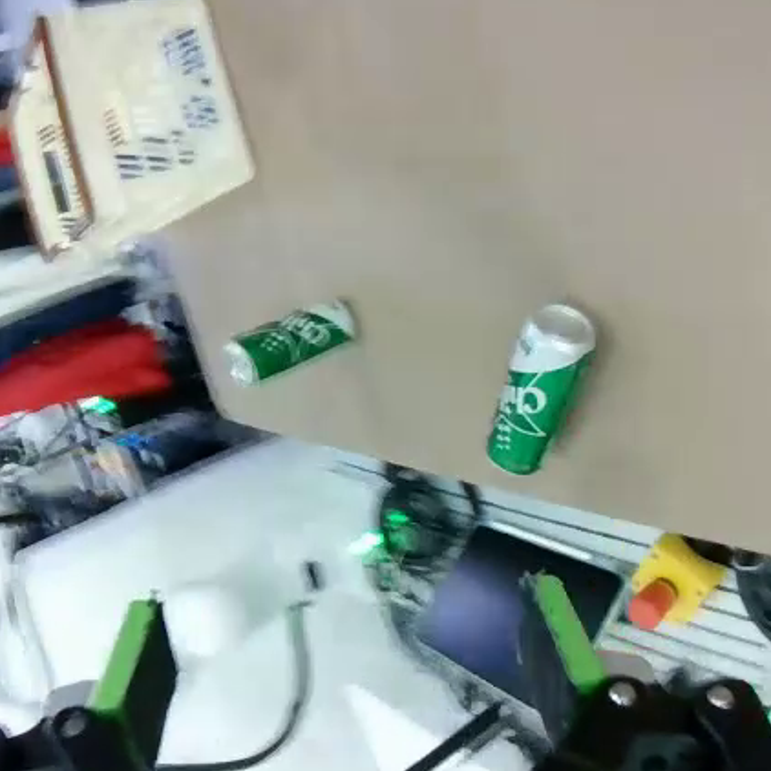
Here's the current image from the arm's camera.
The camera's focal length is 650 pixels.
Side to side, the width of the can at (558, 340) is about 0.049 metres.
